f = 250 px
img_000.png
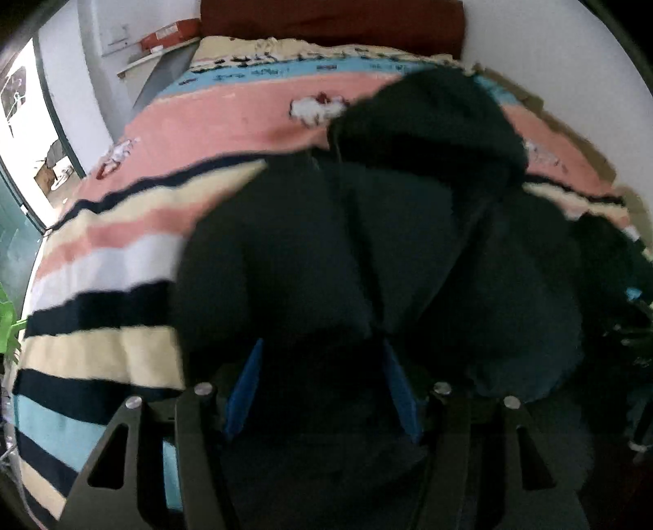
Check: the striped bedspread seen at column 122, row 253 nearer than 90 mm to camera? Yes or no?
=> no
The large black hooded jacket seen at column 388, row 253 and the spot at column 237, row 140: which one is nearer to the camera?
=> the large black hooded jacket seen at column 388, row 253
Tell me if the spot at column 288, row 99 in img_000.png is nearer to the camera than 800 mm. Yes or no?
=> yes
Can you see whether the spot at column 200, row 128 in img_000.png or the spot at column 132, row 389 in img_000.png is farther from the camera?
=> the spot at column 200, row 128 in img_000.png
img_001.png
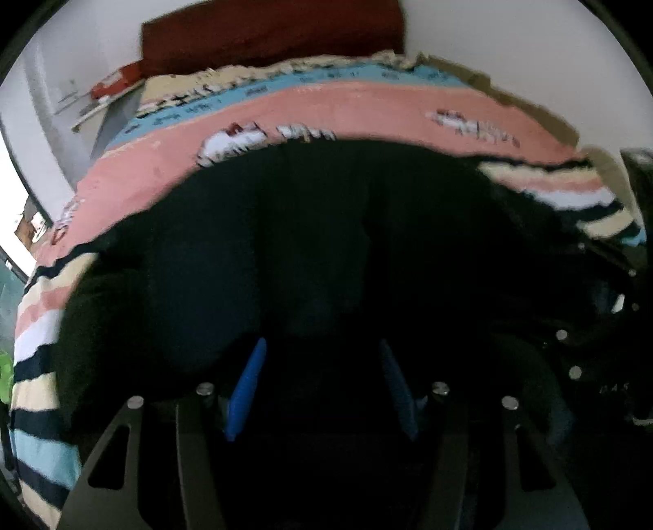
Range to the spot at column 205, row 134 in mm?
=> 449 mm
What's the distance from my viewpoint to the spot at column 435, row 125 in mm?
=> 458 mm
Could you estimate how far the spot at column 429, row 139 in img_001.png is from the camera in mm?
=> 409 mm
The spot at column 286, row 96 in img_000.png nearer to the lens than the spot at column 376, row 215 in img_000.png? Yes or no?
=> no
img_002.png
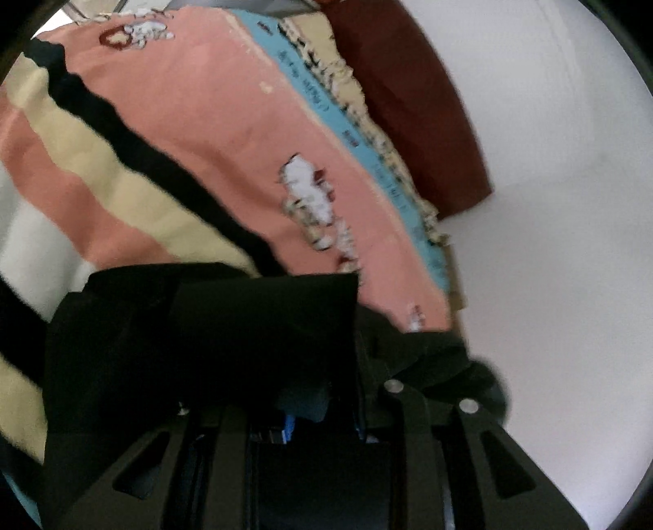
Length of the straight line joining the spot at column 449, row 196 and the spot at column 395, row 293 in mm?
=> 1100 mm
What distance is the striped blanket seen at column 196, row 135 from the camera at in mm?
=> 207 mm
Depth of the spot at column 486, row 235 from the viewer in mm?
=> 1270 mm
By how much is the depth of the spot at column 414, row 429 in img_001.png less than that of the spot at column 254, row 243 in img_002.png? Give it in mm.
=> 186 mm
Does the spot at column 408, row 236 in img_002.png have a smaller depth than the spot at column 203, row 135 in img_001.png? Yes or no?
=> no
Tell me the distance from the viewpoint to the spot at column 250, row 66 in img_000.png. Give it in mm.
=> 655 mm
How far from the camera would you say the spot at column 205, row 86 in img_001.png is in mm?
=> 785 mm
